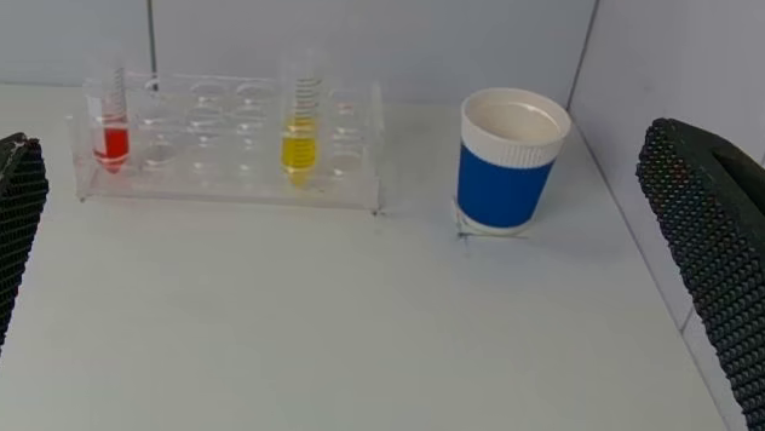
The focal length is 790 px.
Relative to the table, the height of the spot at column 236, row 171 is 1.9 centimetres.
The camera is 38.4 centimetres above the table.
